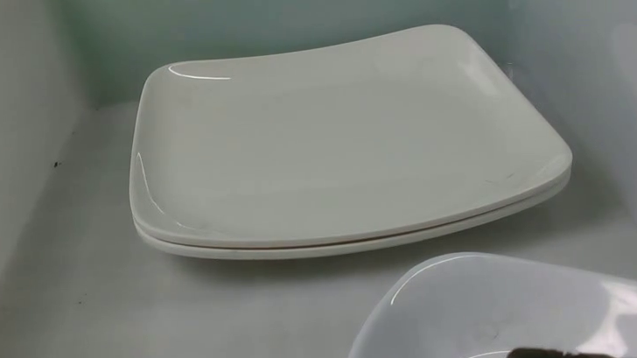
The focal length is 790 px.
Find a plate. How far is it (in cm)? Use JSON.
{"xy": [375, 137], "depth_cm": 48.8}
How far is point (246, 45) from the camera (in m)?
0.586
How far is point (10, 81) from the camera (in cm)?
47.9
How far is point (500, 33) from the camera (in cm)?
58.3
